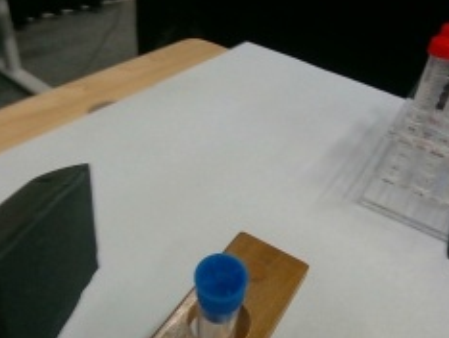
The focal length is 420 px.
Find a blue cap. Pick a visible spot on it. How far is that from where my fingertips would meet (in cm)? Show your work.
Where the fingertips would meet: pixel (269, 199), depth ≈ 11.4 cm
Blue cap: pixel (221, 273), depth ≈ 12.8 cm
Forward = object depth - fingertip depth = 12.8 - 11.4 = 1.4 cm
Right of the fingertips ≈ -1.3 cm
Down from the fingertips ≈ 2.4 cm
Total distance = √(forward² + right² + down²) = √(1.4² + (-1.3)² + 2.4²) = 3.1 cm
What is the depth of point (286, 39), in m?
1.19
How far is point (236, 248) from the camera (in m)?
0.18
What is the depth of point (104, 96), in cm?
48.4
